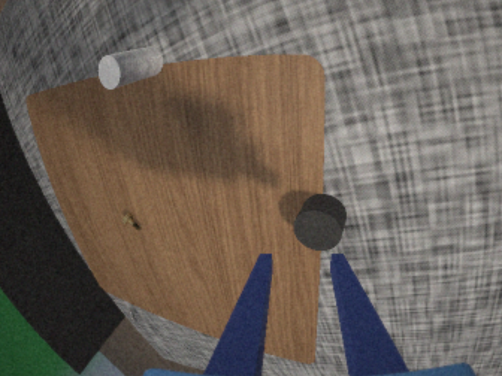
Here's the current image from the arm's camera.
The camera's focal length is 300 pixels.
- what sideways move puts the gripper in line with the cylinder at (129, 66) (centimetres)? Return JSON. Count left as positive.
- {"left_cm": 11.9}
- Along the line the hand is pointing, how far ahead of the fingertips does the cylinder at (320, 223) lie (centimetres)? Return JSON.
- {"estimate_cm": 5.6}
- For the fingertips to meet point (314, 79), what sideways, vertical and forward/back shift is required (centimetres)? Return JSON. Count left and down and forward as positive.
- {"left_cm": -0.9, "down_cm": -9.6, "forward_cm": 6.0}
